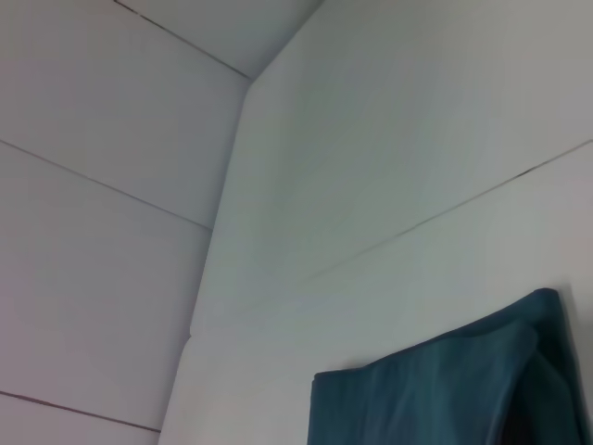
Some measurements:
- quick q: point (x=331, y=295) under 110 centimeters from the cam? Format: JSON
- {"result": true}
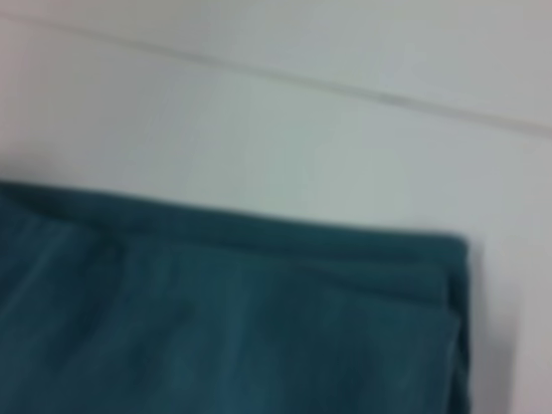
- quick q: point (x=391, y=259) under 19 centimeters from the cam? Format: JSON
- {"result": false}
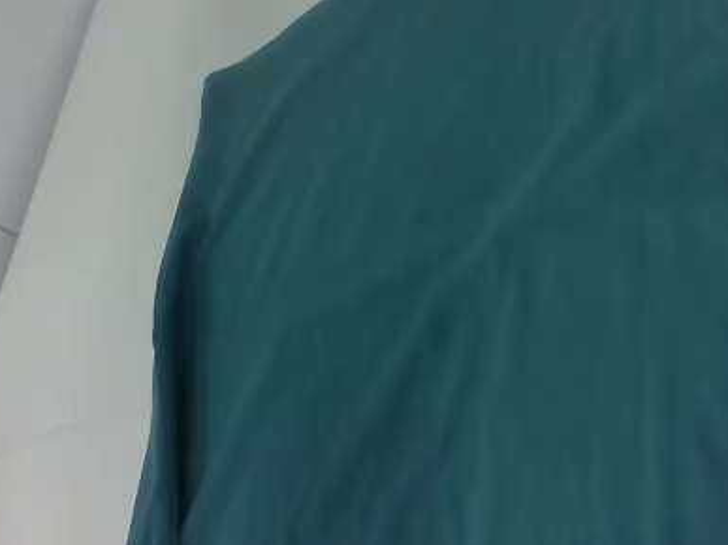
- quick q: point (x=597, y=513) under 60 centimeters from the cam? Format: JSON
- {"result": true}
